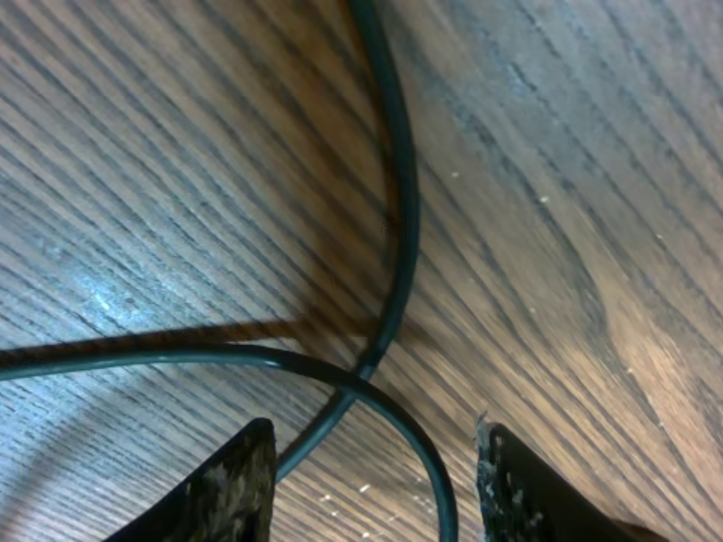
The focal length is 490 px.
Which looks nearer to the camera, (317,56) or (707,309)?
(317,56)

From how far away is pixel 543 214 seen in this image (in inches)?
3.86

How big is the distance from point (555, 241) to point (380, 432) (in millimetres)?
62

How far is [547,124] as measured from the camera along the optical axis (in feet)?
0.295

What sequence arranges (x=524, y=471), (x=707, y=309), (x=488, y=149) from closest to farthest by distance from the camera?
(x=524, y=471) < (x=488, y=149) < (x=707, y=309)

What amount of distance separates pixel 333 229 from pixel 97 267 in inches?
1.82

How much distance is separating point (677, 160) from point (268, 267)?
0.277 feet

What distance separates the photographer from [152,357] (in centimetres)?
10.5

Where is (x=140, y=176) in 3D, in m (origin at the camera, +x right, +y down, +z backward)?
(-0.039, -0.017, -0.089)

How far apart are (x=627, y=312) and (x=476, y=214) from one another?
0.046 m

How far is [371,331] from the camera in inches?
4.24

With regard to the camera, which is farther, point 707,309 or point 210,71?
point 707,309

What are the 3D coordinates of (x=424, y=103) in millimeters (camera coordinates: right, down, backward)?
(11, -30, -87)

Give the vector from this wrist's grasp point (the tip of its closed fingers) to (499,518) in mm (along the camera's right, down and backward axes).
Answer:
(20, 7, 16)

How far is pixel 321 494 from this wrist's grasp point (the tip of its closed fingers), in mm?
45

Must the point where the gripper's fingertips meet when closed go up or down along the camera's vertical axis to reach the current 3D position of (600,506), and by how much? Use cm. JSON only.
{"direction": "down", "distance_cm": 3.7}

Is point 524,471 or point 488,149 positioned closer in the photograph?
point 524,471

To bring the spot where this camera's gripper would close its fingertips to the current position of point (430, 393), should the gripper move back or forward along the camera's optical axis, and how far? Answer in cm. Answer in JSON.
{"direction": "forward", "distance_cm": 2.2}

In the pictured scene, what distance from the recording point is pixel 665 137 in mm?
93

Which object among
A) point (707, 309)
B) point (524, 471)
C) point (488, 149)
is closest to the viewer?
point (524, 471)

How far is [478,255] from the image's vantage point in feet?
0.332

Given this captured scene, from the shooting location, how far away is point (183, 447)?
4.66 inches

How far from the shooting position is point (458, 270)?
0.336 feet

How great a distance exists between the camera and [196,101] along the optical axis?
0.084 metres

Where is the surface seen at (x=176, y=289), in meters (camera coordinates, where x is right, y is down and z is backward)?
(-0.037, 0.004, -0.100)

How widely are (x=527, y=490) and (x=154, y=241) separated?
7.7cm

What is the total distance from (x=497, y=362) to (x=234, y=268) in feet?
0.208
